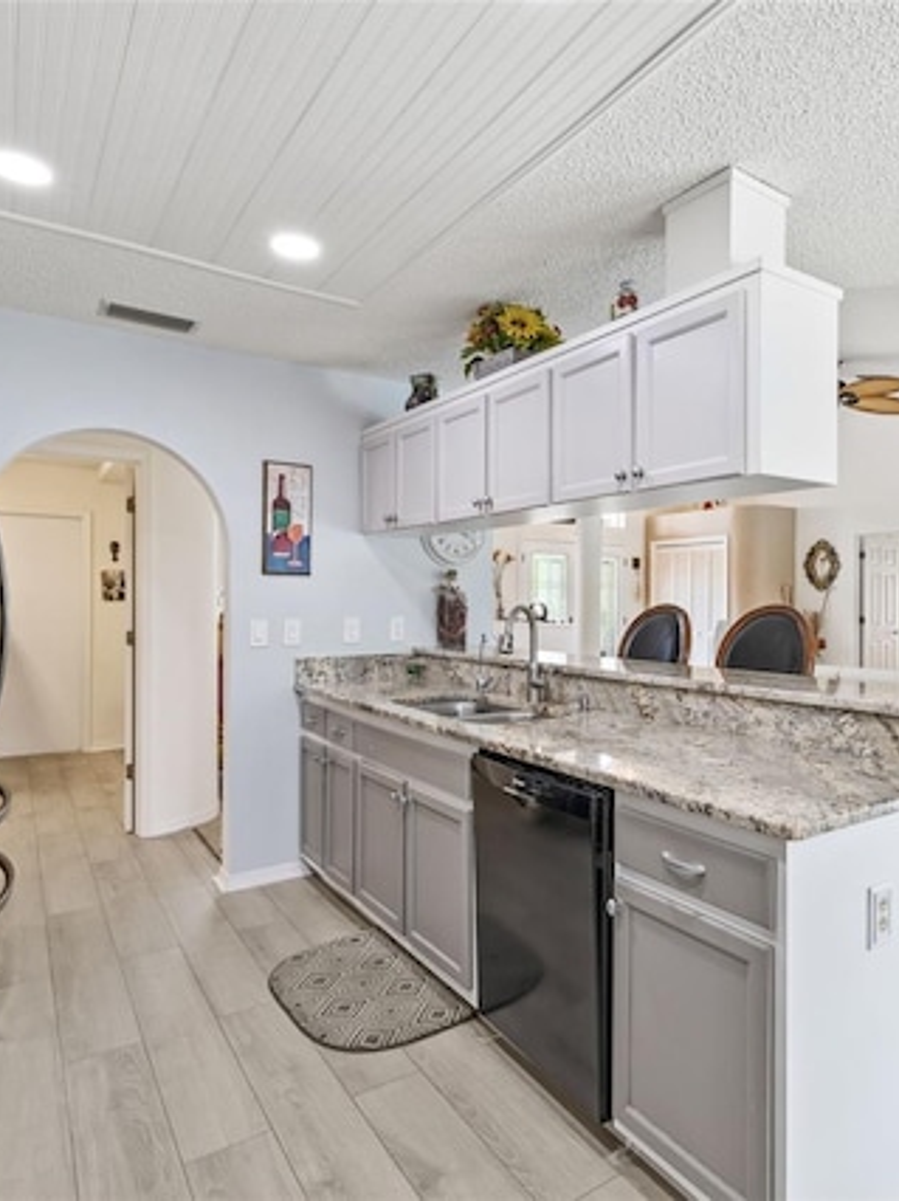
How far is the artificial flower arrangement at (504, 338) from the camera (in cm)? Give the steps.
Endpoints: (460, 358), (558, 326)
True span ≈ 39.6 cm
Apparent span = √((558 − 460)² + (358 − 326)²) = 103 px
Focal length ≈ 790 px
Depth = focal length × true span / apparent span = 790 × 39.6 / 103 = 303.7 cm
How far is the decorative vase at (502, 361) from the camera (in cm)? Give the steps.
Endpoints: (467, 376), (529, 353)
True span ≈ 26.1 cm
Apparent span = √((529 − 467)² + (376 − 353)²) = 66 px
Depth = focal length × true span / apparent span = 790 × 26.1 / 66 = 312.4 cm
